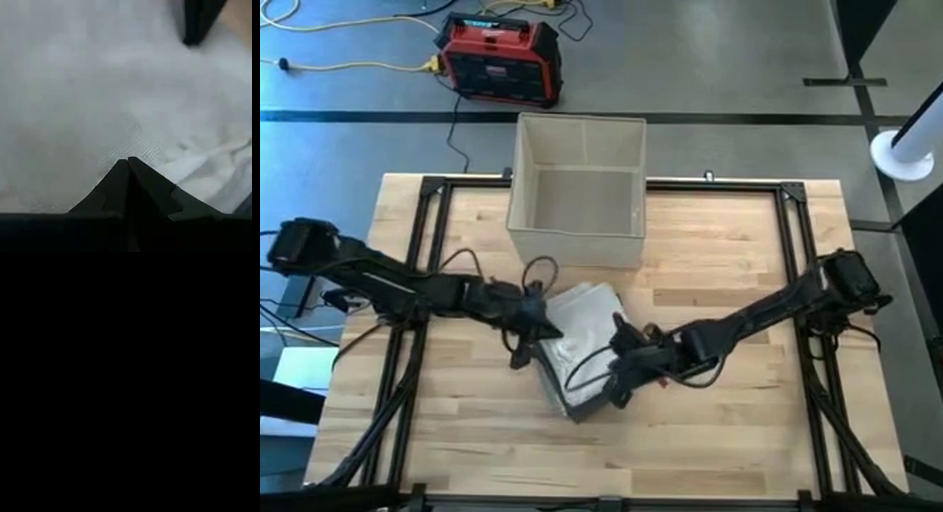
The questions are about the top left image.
1. What is the depth value of the towel located at 95,105? Answer in centimetres. Just the number.
17.3
2. how far past the spot at 38,168 is the spot at 152,62, depth-wise
Answer in centimetres. Just the number.
3.5
3. How far is the spot at 123,52 from me, looking through this camera? Answer in centimetres. Just the number.
19.4
4. Could you work out the distance between the spot at 181,75 and the towel located at 95,105? Answer in centimetres. Just the number.
7.3
